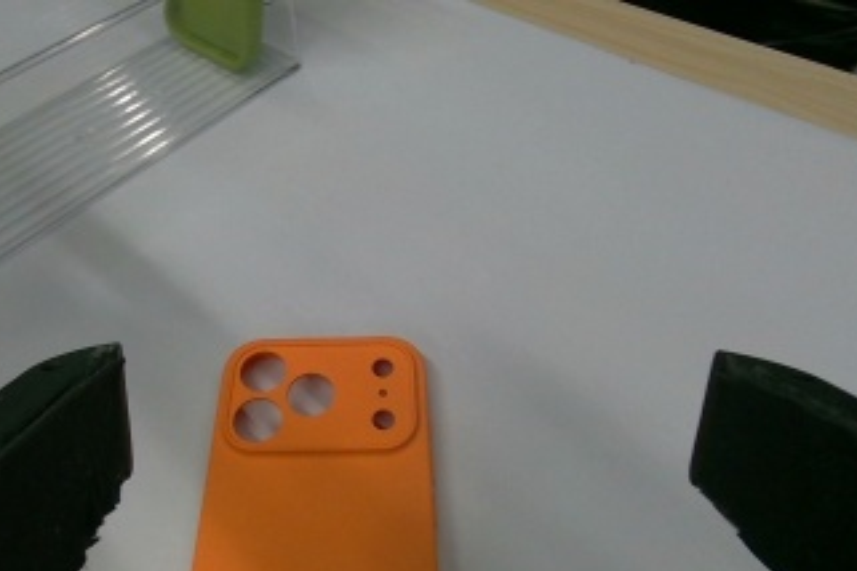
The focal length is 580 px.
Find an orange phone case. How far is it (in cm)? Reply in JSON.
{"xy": [321, 486], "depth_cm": 18.7}
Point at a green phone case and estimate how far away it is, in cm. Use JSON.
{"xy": [217, 30], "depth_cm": 33.9}
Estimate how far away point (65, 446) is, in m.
0.070
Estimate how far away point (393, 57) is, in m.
0.343
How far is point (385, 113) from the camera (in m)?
0.313
